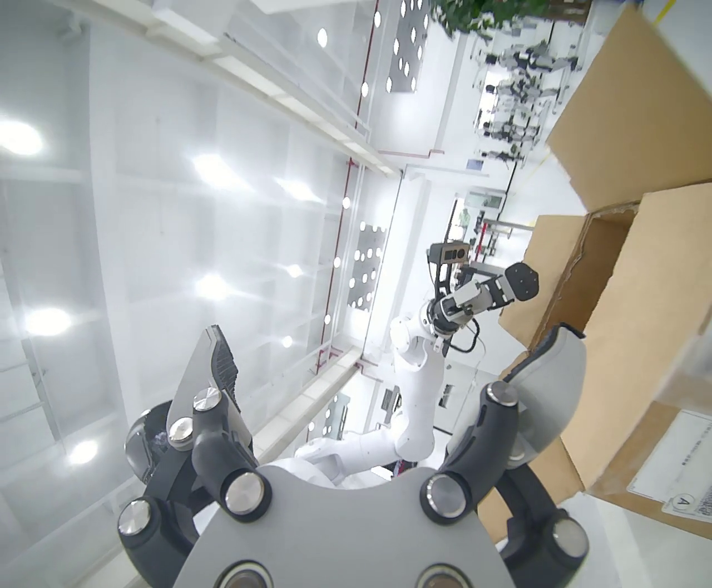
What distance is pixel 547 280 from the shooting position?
1.385ft

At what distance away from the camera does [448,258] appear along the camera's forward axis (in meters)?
0.454

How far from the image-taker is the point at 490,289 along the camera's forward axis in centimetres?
40.8

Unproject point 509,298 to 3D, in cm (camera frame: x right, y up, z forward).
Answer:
(24.1, -0.1, 40.3)

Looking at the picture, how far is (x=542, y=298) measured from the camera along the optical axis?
42.7cm

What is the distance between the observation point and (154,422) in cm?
57.0

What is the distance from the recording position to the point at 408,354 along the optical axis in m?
0.581

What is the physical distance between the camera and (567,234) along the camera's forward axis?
39.0 centimetres

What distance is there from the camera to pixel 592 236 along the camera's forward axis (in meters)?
0.352

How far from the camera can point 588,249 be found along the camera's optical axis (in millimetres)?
357
